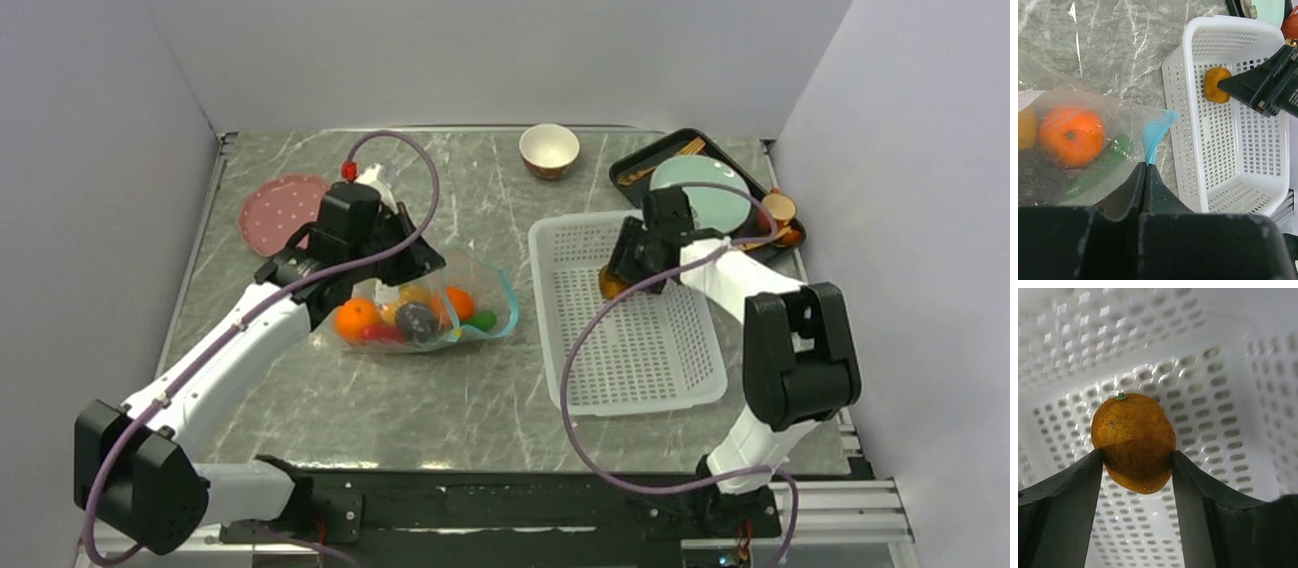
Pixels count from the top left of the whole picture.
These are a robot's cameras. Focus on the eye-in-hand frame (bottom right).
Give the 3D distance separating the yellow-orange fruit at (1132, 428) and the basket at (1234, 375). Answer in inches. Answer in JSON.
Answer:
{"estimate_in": 2.9}
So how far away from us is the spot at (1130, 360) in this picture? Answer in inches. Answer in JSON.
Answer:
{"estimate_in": 5.8}
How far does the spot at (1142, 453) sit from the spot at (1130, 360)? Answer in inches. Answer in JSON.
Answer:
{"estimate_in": 2.4}
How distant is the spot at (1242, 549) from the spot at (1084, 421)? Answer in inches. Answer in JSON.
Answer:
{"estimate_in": 6.5}
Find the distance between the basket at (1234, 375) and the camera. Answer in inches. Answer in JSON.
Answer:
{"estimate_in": 5.9}
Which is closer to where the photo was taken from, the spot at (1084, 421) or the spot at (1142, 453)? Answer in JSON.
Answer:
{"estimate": "spot at (1142, 453)"}
